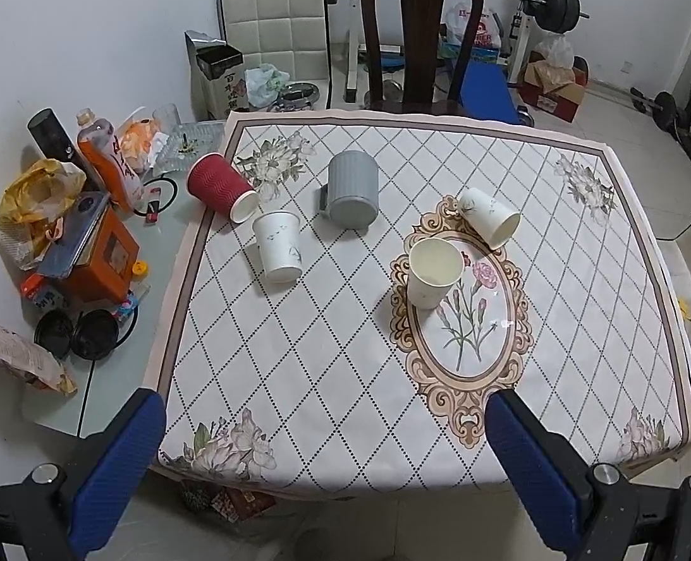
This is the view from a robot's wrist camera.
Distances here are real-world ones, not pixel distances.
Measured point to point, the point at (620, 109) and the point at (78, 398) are 333 cm apart.
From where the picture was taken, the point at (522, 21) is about 172 cm away.
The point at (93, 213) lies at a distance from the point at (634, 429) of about 89 cm.
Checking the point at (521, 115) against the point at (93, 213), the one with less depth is the point at (93, 213).
